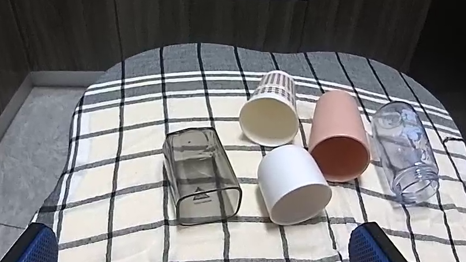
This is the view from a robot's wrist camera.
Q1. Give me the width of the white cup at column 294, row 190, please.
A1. Around 0.063 meters.

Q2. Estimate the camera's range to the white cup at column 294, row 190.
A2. Around 0.322 meters.

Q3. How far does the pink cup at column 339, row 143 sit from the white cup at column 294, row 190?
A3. Around 0.111 meters.

